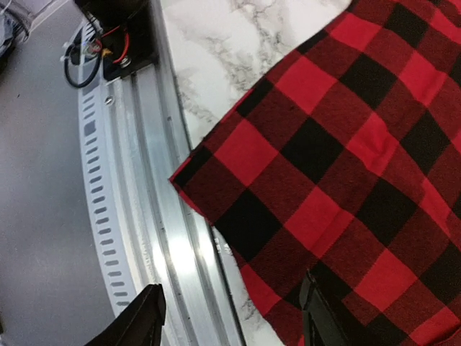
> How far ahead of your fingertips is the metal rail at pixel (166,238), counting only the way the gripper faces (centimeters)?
10.0 centimeters
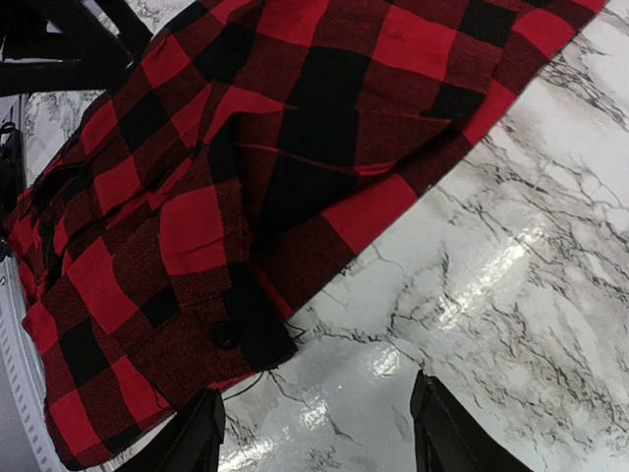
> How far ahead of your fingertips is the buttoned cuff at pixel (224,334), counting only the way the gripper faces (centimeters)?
4.8 centimeters
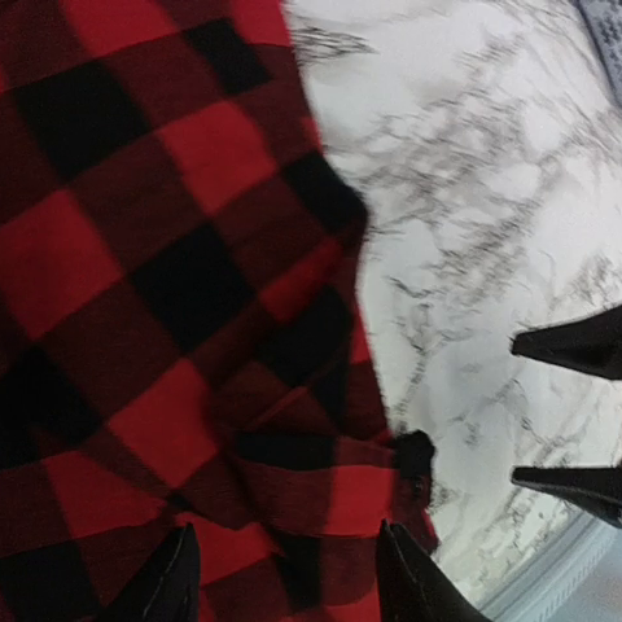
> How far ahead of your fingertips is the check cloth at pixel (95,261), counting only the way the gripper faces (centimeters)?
7.0 centimeters
